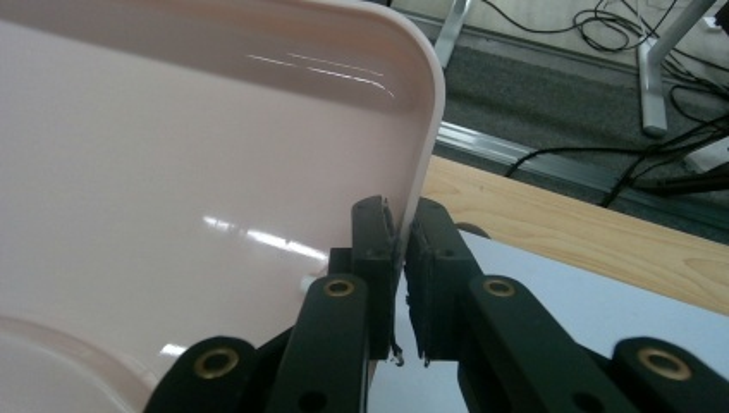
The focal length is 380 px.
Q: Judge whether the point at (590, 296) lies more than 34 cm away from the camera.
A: Nope
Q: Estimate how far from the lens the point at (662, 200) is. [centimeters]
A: Roughly 111.3 cm
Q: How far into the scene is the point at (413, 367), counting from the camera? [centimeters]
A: Roughly 24.2 cm
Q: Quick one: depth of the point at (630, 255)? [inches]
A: Roughly 12.4 in
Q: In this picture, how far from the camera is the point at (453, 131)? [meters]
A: Roughly 1.176 m
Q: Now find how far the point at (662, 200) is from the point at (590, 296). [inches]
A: Roughly 43.9 in
